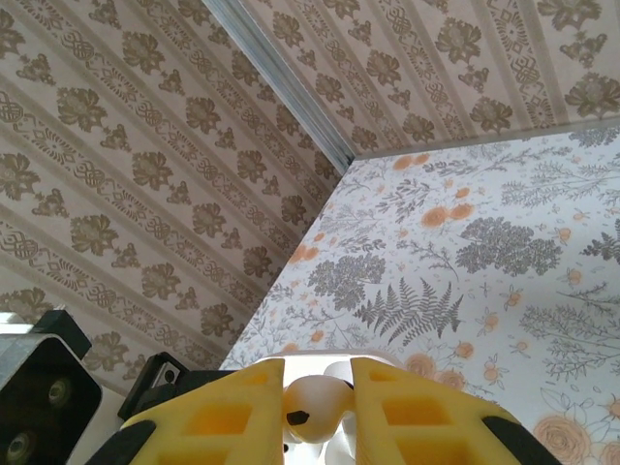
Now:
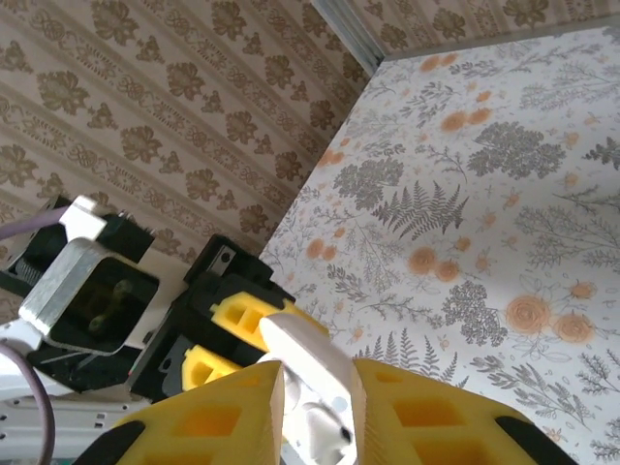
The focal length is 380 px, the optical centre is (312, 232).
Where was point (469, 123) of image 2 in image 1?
[451, 218]
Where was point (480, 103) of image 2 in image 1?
[459, 199]
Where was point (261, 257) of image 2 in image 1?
[223, 365]
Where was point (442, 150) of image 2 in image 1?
[426, 246]
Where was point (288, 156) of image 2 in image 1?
[257, 251]
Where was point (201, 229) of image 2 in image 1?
[155, 332]
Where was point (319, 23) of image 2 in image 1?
[292, 123]
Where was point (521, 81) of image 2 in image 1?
[499, 179]
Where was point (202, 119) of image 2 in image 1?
[167, 210]
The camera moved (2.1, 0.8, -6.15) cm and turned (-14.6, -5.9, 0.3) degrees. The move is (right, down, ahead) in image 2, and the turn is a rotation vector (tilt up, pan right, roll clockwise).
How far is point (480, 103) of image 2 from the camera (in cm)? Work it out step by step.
In image 1: (459, 199)
Lens distortion: small
Without the rotation = (459, 199) rotated by (14.6, 5.9, -0.3) degrees = (516, 92)
Shift in x = 516 - 480 = 36 px
Pixels from centre = 516 - 312 = 204 px
Depth = (focal length * move right - pixels from centre * move ahead) / shift = (380 * 2.1 - 204 * (-6.15)) / 36 = (798 - (-1254.6)) / 36 = 2052.6 / 36 = 57.0 cm
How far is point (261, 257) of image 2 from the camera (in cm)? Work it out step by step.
In image 1: (223, 365)
Lens distortion: small
Without the rotation = (223, 365) rotated by (14.6, 5.9, -0.3) degrees = (268, 262)
Shift in x = 268 - 261 = 7 px, too small to triangulate
Depth by eye ≈ 77.0 cm
